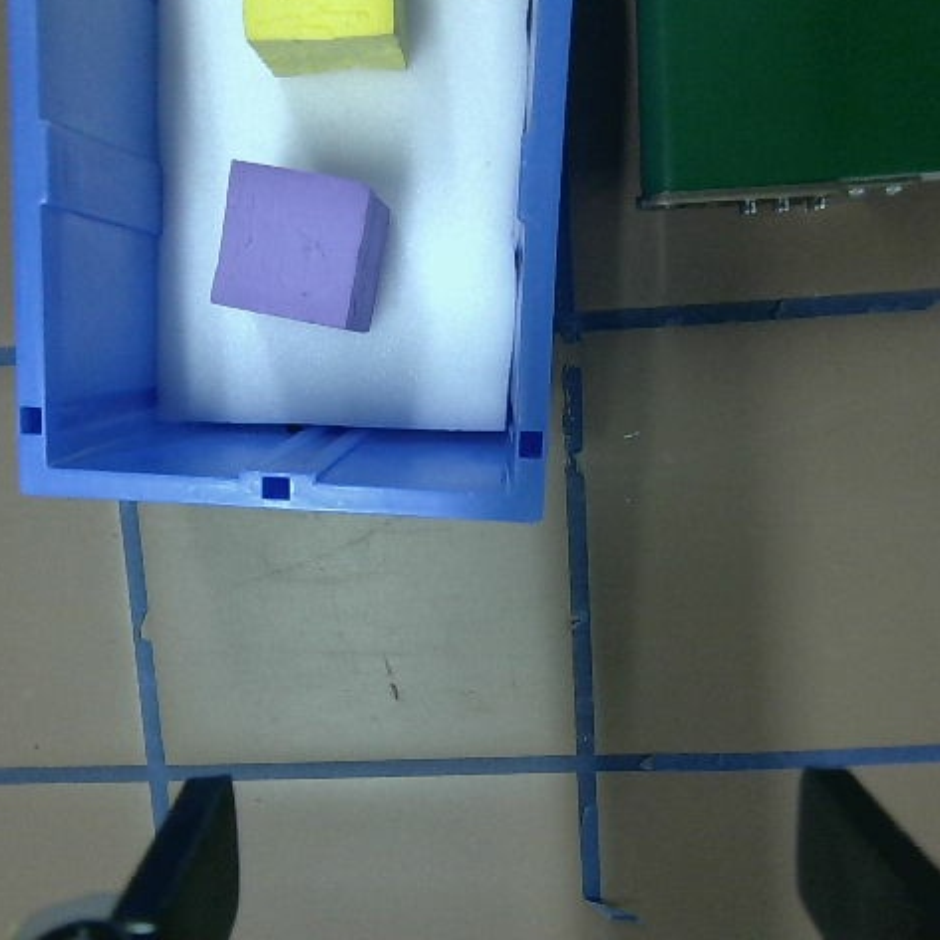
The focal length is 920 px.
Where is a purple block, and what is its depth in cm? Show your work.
Position in the image: (301, 243)
Edge pixels: (289, 318), (313, 173)
Span in the image = √((313 - 289)² + (318 - 173)²) = 147 px
Actual span ≈ 5.9 cm
Distance = focal length × actual span / span in the image = 920 × 5.9 / 147 = 36.9 cm
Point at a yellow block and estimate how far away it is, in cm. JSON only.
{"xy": [322, 26], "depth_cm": 36.8}
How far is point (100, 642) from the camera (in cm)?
51.4
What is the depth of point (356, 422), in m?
0.448
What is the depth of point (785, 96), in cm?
37.5
